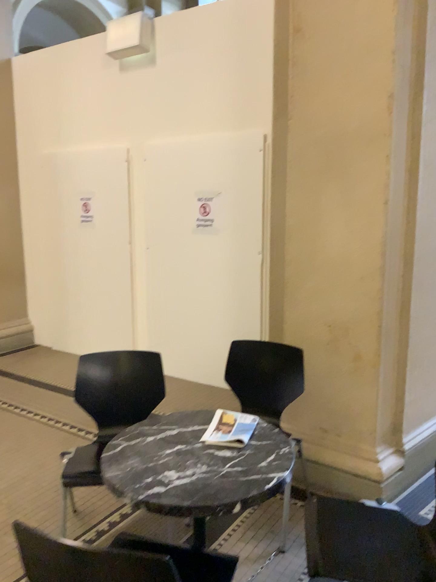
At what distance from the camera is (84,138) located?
4730 millimetres

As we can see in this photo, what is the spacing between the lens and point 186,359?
4355 mm

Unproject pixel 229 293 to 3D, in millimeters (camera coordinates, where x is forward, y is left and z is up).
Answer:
(4020, -86, -33)

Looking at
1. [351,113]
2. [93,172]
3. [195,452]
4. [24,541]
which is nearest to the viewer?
[24,541]

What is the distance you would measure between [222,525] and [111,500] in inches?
24.5

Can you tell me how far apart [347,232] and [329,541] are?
1456mm

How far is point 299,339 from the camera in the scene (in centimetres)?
271

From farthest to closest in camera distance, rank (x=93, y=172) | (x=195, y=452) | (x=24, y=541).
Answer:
(x=93, y=172), (x=195, y=452), (x=24, y=541)

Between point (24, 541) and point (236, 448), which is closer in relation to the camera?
point (24, 541)

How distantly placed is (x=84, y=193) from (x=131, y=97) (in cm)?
105

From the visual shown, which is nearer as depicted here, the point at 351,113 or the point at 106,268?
the point at 351,113

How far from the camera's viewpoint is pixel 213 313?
4137 mm

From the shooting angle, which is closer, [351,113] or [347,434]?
[351,113]

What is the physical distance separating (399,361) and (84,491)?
1.81m

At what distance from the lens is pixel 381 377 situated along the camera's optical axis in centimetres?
257

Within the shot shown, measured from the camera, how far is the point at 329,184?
8.16 feet

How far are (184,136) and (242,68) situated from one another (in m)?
0.73

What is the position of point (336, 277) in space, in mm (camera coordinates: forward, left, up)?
(2539, -612, 62)

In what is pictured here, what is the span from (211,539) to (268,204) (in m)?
2.12

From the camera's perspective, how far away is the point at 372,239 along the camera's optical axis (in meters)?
2.40

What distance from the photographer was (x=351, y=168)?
7.92ft

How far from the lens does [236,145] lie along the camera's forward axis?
383cm

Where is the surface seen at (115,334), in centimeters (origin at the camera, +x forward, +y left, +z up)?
(481, 102, -44)
